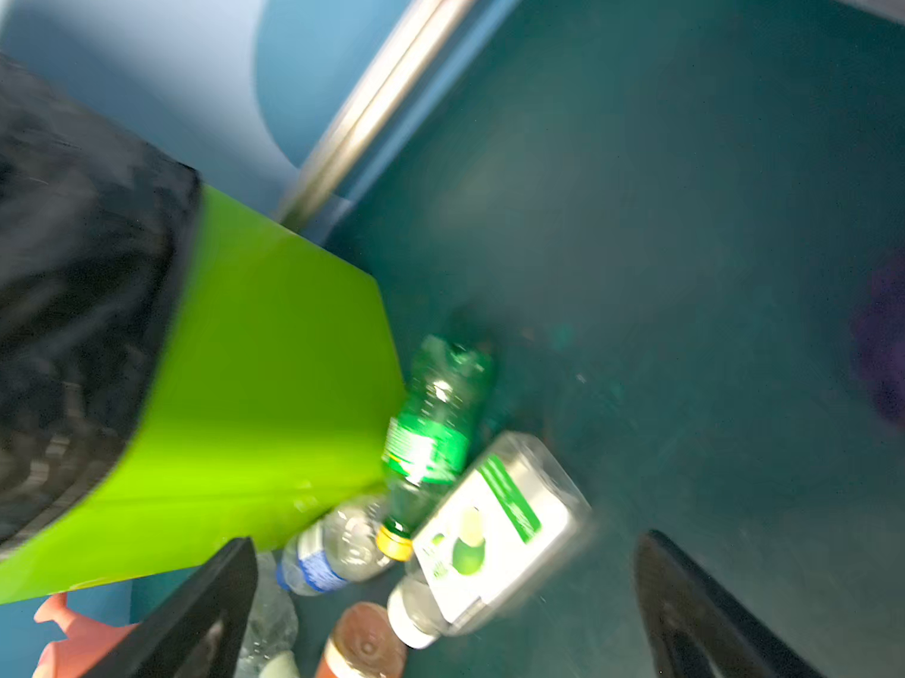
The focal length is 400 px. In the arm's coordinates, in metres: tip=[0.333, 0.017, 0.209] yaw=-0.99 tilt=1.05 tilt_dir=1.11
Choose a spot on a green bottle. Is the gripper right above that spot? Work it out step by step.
Green bottle: pixel (451, 375)
Going straight down, the gripper lands at: (650, 521)
Gap right in the picture ≈ -0.106 m
Gap up in the picture ≈ 0.092 m
Picture right, in the arm's axes = (cos(yaw), sin(yaw)) = (cos(-0.99), sin(-0.99)) = (0.549, -0.836)
Picture up, in the arm's axes = (-sin(yaw), cos(yaw)) = (0.836, 0.549)
Move = gap right × picture right + gap up × picture up = -0.106 × (0.549, -0.836) + 0.092 × (0.836, 0.549) = (0.019, 0.139) m
Target = tip + move = (0.333, 0.017) + (0.019, 0.139) = (0.352, 0.156) m
Distance to move = √(0.019² + 0.139²) = 0.140 m
Lined up (within 0.02 m)? 0.140 ≥ 0.02, so no
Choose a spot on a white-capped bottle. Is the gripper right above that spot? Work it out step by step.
White-capped bottle: pixel (332, 555)
Going straight down, the gripper lands at: (650, 521)
Gap right in the picture ≈ -0.223 m
Gap up in the picture ≈ -0.027 m
Picture right, in the arm's axes = (cos(yaw), sin(yaw)) = (cos(-0.99), sin(-0.99)) = (0.549, -0.836)
Picture up, in the arm's axes = (-sin(yaw), cos(yaw)) = (0.836, 0.549)
Move = gap right × picture right + gap up × picture up = -0.223 × (0.549, -0.836) + (-0.027) × (0.836, 0.549) = (-0.145, 0.172) m
Target = tip + move = (0.333, 0.017) + (-0.145, 0.172) = (0.188, 0.189) m
Distance to move = √((-0.145)² + 0.172²) = 0.225 m
Lined up (within 0.02 m)? 0.225 ≥ 0.02, so no
